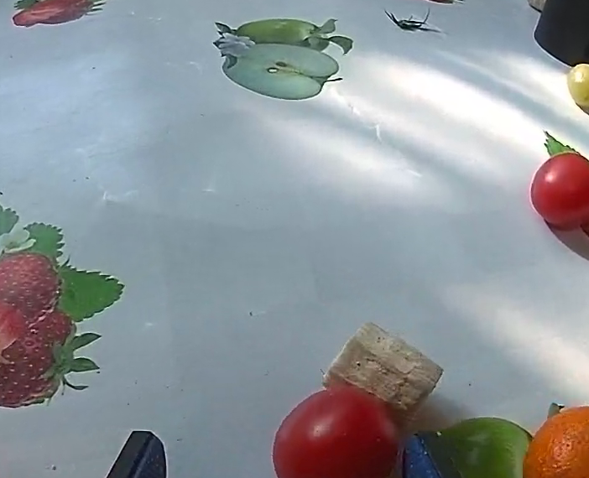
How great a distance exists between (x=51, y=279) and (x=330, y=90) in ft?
0.527

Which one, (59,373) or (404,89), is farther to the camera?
(404,89)

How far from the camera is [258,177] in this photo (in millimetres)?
207

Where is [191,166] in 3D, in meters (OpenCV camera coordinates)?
(-0.042, -0.030, 0.208)

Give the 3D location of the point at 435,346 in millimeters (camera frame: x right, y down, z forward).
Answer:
(47, 35, 163)

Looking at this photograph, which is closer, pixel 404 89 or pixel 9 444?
pixel 9 444

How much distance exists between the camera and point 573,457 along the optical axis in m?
0.114

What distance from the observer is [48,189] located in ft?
0.641

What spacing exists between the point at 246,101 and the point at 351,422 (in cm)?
17.1

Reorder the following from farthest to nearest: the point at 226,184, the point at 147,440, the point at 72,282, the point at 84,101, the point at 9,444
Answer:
the point at 84,101, the point at 226,184, the point at 72,282, the point at 9,444, the point at 147,440

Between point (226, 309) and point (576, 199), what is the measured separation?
146mm

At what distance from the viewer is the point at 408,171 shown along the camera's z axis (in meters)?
0.217

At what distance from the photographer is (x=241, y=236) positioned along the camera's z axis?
0.610 ft

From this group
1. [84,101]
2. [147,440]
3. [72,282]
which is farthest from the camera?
[84,101]

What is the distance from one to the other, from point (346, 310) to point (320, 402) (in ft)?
0.174

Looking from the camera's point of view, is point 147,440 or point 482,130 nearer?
point 147,440

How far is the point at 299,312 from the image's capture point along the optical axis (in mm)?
167

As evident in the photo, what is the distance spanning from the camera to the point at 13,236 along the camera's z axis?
0.179 metres

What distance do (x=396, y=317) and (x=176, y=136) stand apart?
123 mm

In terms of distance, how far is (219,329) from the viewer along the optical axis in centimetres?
16.0

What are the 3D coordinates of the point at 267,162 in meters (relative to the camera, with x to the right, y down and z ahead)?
(-0.011, -0.032, 0.213)

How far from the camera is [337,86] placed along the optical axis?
0.256m
